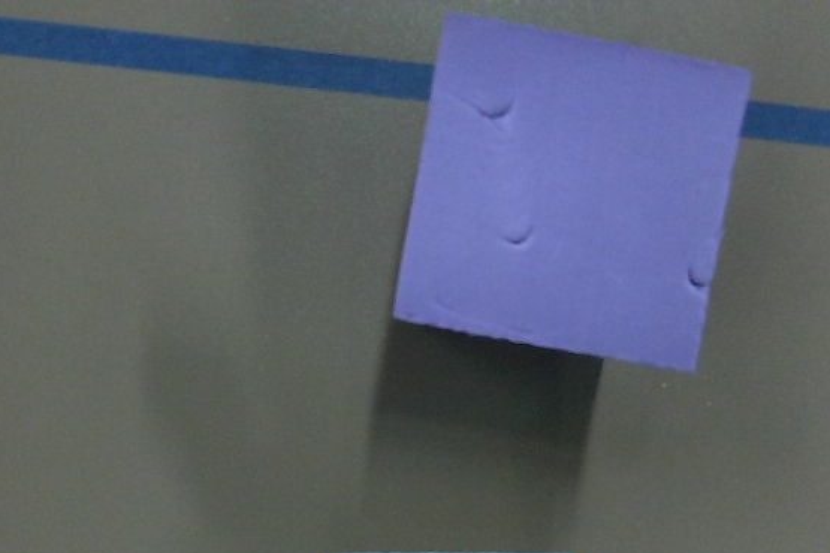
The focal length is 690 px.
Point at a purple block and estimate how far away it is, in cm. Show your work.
Location: (566, 227)
Edges: (541, 346), (599, 41)
Size in the image = √((599 − 541)² + (346 − 41)²) = 310 px
Physical size ≈ 6.0 cm
Distance from the camera = focal length × physical size ÷ size in the image = 690 × 6.0 ÷ 310 = 13.4 cm
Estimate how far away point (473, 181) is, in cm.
13.4
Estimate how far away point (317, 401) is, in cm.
19.7
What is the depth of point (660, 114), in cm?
13.3
